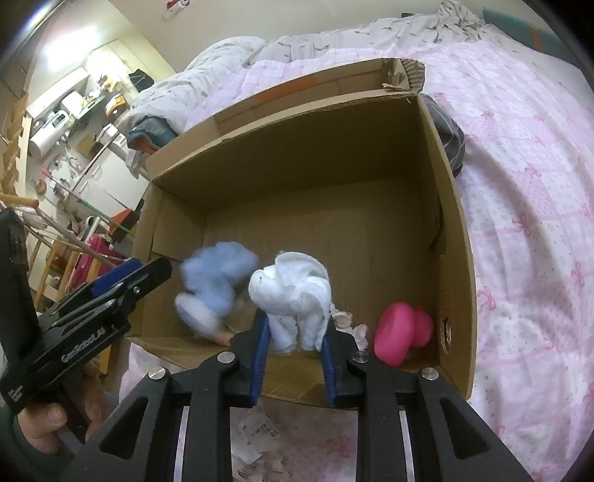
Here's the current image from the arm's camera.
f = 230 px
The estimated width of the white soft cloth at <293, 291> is 0.034 m.
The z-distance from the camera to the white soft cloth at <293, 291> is 0.100 m.
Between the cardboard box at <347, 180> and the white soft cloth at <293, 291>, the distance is 0.160 m.
